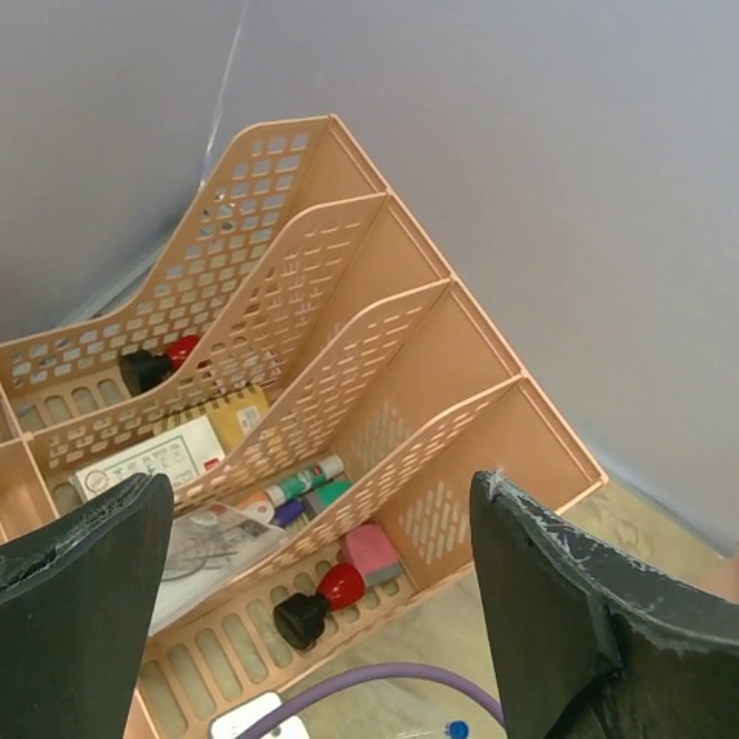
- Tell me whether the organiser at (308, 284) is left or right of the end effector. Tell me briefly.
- Going by the photo, left.
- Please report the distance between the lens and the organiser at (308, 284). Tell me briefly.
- 51.4 centimetres, roughly.
